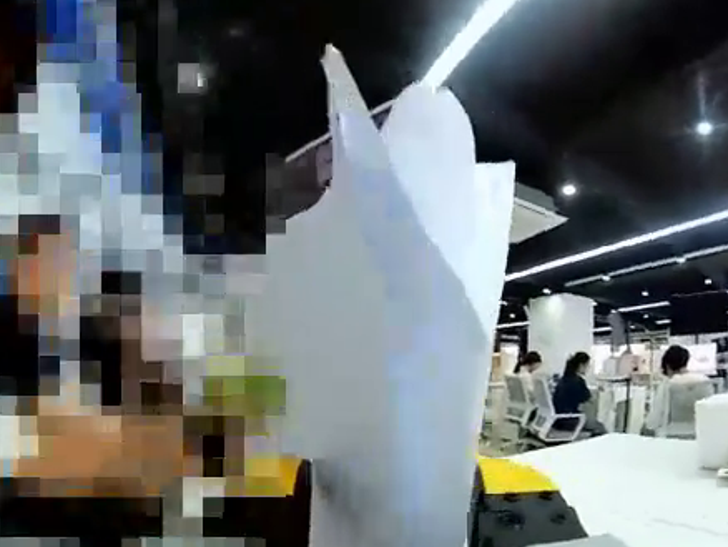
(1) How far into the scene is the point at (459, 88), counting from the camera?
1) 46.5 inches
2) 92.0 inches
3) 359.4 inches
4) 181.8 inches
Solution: 2
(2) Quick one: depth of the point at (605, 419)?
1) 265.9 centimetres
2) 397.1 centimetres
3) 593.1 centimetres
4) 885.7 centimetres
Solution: 1
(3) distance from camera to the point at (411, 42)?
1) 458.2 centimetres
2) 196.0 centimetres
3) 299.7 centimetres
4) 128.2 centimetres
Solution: 2
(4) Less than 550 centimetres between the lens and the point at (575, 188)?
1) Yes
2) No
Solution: 1
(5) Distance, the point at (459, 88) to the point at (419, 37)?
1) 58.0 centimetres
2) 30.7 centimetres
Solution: 1
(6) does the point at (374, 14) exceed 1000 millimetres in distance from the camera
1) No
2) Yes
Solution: 2
